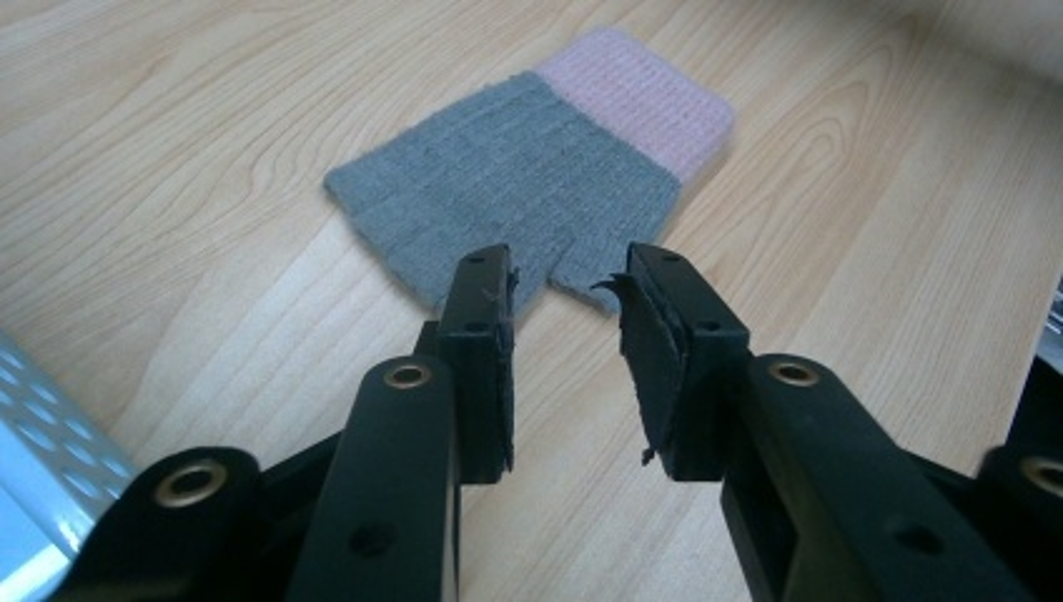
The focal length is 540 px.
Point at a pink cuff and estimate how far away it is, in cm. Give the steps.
Position in the image: (615, 81)
Edges: (570, 48), (716, 150)
Span in the image = sqrt((716 - 570)^2 + (150 - 48)^2) = 178 px
Physical span ≈ 7.7 cm
Distance = focal length * physical span / span in the image = 540 * 7.7 / 178 = 23.4 cm
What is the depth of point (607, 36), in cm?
24.2
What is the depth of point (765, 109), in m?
0.26
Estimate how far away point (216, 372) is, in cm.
17.0
